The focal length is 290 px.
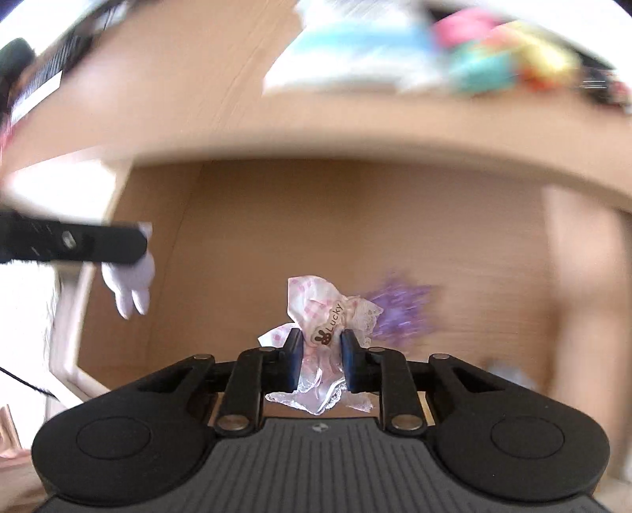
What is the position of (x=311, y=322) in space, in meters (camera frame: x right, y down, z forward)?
(-0.005, 0.025, 0.133)

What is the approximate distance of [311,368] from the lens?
0.128 m

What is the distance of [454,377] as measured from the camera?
0.075 metres

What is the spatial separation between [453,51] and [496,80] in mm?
28

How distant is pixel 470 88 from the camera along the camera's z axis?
117 millimetres

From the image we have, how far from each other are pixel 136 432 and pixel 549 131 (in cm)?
21.3

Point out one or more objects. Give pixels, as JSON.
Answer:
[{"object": "pink-and-white frilly packet", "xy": [322, 315]}, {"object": "purple crystal star", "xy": [403, 307]}]

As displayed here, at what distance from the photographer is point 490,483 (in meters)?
0.035

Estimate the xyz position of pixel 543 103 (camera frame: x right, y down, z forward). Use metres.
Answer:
(0.130, -0.098, 0.113)

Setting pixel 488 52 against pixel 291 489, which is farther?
pixel 488 52

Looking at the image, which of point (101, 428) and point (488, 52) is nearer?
point (101, 428)

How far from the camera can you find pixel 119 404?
51 mm

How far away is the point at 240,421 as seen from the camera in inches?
2.21

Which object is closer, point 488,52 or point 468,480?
point 468,480

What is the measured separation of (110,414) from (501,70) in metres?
0.205

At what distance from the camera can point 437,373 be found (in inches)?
3.11

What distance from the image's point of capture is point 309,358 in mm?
129

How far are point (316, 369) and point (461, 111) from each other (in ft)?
0.493
